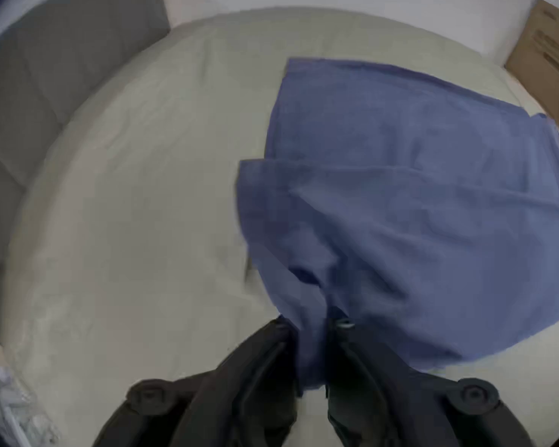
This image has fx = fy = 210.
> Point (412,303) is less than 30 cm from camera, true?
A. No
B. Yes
B
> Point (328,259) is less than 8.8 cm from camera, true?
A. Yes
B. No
B
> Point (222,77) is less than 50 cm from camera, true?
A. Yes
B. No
A
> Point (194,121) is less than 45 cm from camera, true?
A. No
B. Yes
B
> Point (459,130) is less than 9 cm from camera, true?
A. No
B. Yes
A
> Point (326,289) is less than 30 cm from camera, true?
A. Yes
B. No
A
